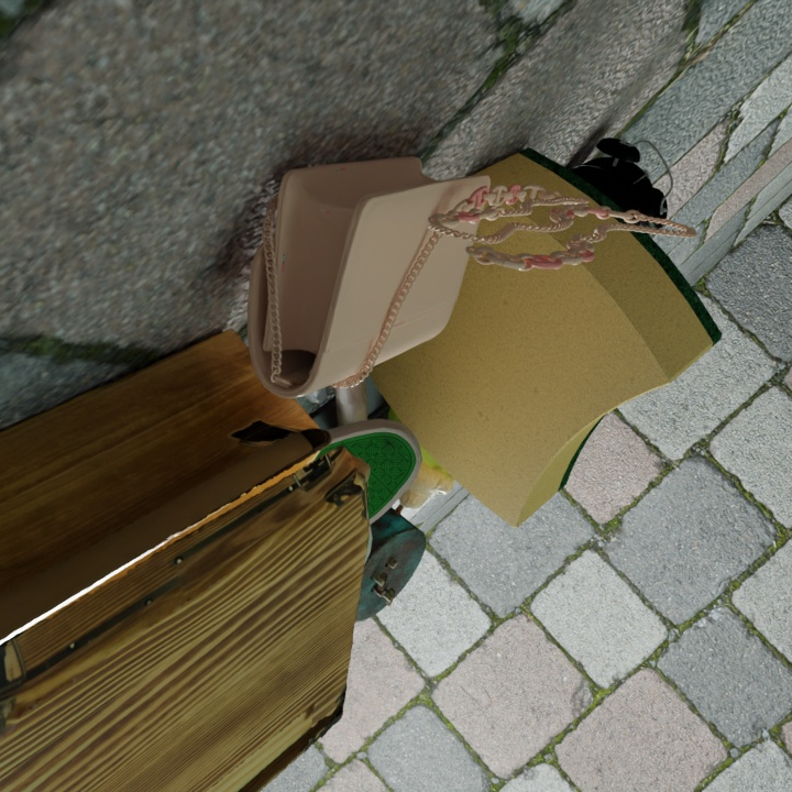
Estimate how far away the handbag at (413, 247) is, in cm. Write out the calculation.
Edge pixels: (271, 391), (659, 218)
Real span ≈ 21.8 cm
Apparent span = sqrt((659 - 271)^2 + (391 - 218)^2) = 425 px
Focal length ≈ 1010 px
Distance from the camera = focal length * real span / apparent span = 1010 * 21.8 / 425 = 51.8 cm
